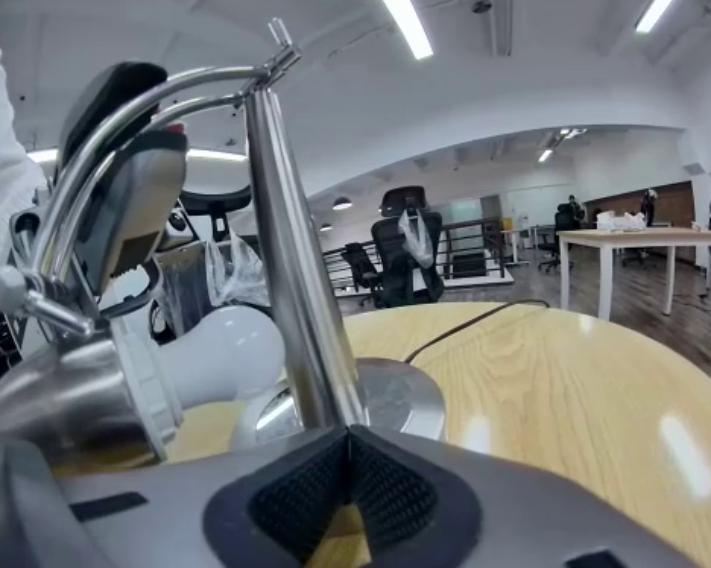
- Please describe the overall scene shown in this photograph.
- The photograph shows a bright indoor workspace, with a metal lamp standing on a wooden surface in the foreground and part of a gripper along the lower edge. Behind it are black office chairs, a dark railing and another table with white items on it. Strip lights are mounted on the ceiling.
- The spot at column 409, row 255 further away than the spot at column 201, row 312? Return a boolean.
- true
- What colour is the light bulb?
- White
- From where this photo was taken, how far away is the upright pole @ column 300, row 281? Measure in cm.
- The image puts the upright pole @ column 300, row 281 at a depth of 12 centimetres.
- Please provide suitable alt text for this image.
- A wide-angle gripper view of a metal lamp on a wooden table in an open office.
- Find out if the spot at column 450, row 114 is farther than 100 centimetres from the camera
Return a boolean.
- true
